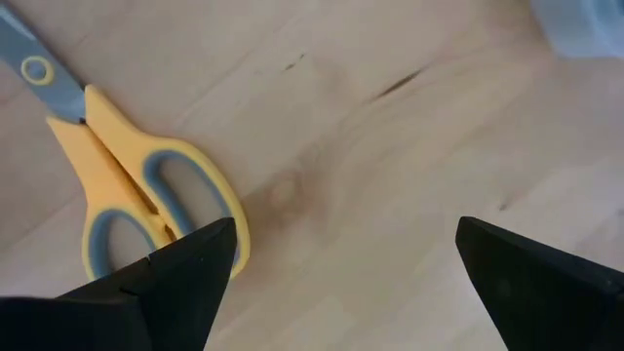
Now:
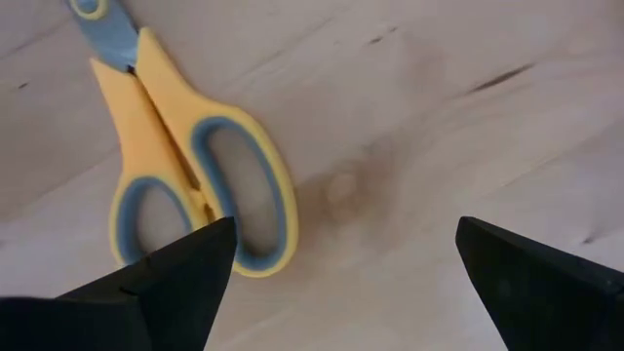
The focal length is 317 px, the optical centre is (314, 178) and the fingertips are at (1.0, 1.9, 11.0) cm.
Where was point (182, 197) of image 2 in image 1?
[143, 222]
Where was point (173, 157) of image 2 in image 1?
[130, 189]
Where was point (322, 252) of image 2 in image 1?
[274, 252]
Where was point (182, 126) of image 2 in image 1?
[134, 162]
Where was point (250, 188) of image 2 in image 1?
[201, 206]
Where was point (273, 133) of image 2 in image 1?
[214, 157]
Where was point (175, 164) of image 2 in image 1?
[134, 195]
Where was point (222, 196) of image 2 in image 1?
[179, 216]
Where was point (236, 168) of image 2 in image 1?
[187, 191]
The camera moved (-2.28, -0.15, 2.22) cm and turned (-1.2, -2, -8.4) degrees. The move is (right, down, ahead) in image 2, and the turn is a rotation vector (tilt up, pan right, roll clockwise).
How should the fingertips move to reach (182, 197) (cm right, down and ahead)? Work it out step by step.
Same point in image 1: (143, 222)
Lens distortion: small
With the camera's turn undone = (143, 222) rotated by (1.2, 2, 8.4) degrees = (153, 190)
Disparity in x = 153 - 182 = -29 px
Pixels from centre = 153 - 314 = -161 px
Depth = (focal length * move right - pixels from centre * move ahead) / disparity = (317 * (-2.28) - (-161) * 2.22) / (-29) = (-722.76 - (-357.42)) / (-29) = -365.34 / (-29) = 12.6 cm
Right of the camera = (x - centre x) * depth / focal length = (182 - 314) * 12.6 / 317 = -5.2 cm
Down from the camera = (y - centre y) * depth / focal length = (197 - 178) * 12.6 / 317 = 0.8 cm
From the fingertips = (right, down, depth) - fingertips = (-5.2, 0.8, 12.6) - (1.0, 1.9, 11.0) = (-6.2, -1.1, 1.6) cm
Between the fingers? no
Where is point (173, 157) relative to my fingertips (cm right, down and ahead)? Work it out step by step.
Same point in image 1: (130, 189)
Lens distortion: small
With the camera's turn undone = (130, 189) rotated by (1.2, 2, 8.4) degrees = (145, 157)
Disparity in x = 145 - 173 = -28 px
Pixels from centre = 145 - 314 = -169 px
Depth = (focal length * move right - pixels from centre * move ahead) / disparity = (317 * (-2.28) - (-169) * 2.22) / (-28) = (-722.76 - (-375.18)) / (-28) = -347.58 / (-28) = 12.4 cm
Right of the camera = (x - centre x) * depth / focal length = (173 - 314) * 12.4 / 317 = -5.5 cm
Down from the camera = (y - centre y) * depth / focal length = (157 - 178) * 12.4 / 317 = -0.8 cm
From the fingertips = (right, down, depth) - fingertips = (-5.5, -0.8, 12.4) - (1.0, 1.9, 11.0) = (-6.5, -2.7, 1.4) cm
Between the fingers? no
